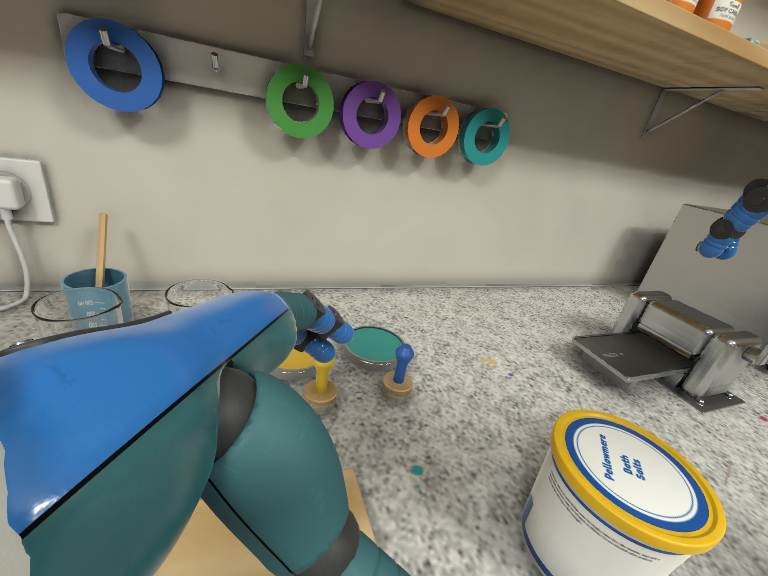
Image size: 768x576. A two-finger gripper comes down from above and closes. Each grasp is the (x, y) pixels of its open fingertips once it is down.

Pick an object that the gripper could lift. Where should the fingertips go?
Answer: [[384, 363], [419, 372]]

